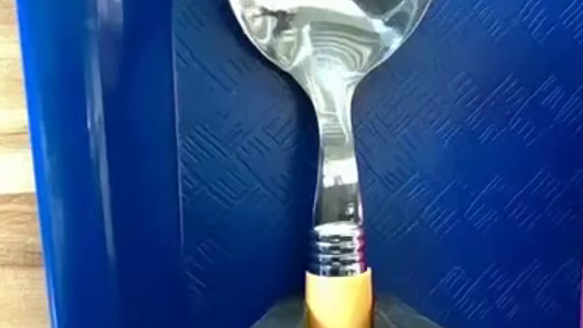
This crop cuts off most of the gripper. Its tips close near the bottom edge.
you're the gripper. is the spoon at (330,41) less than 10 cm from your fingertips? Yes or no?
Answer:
Yes
